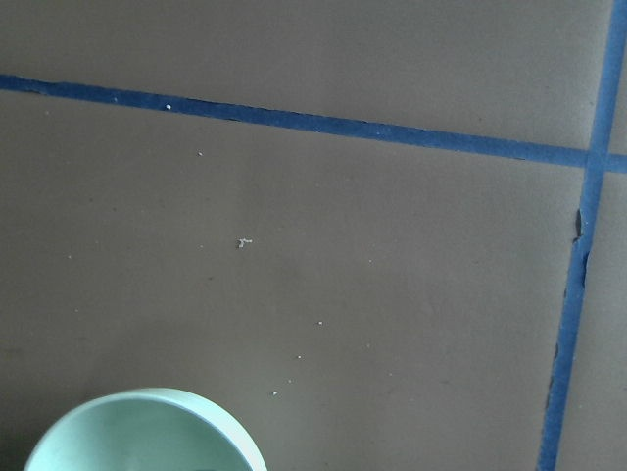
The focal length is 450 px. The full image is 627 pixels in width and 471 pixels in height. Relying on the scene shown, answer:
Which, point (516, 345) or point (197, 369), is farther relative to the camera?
point (197, 369)

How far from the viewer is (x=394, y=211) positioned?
0.27 m

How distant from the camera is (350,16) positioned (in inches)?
10.54

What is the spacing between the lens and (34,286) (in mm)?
290

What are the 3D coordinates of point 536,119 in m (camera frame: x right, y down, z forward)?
(0.126, -0.065, 0.257)

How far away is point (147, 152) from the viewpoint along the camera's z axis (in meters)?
0.28

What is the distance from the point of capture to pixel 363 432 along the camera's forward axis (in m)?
0.27

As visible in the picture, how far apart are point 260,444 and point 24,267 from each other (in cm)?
18.8

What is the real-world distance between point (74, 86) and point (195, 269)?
0.14 metres

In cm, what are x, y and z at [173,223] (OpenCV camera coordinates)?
(-8.7, -0.7, 28.1)

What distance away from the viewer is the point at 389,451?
0.878 ft

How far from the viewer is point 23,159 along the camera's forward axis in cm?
29.1

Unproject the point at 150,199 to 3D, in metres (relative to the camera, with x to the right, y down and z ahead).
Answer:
(-0.102, -0.021, 0.282)

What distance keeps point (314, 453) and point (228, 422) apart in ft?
0.21

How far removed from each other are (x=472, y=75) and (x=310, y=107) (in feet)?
0.31

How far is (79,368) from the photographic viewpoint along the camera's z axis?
0.29 metres

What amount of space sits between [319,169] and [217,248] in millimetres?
79

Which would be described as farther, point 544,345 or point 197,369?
point 197,369

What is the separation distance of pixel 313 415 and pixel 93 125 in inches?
8.89

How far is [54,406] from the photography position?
0.951 feet
